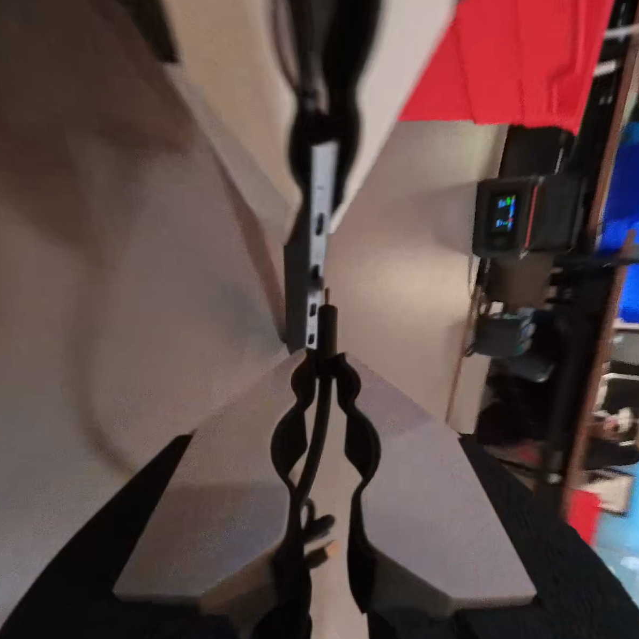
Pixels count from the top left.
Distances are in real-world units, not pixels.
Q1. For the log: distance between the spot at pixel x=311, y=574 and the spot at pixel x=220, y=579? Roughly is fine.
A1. 10 inches

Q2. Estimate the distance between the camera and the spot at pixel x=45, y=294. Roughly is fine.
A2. 5 inches

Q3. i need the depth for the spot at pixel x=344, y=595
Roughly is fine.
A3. 12 inches

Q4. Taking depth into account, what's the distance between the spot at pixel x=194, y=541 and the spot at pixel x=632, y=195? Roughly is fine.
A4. 79 inches

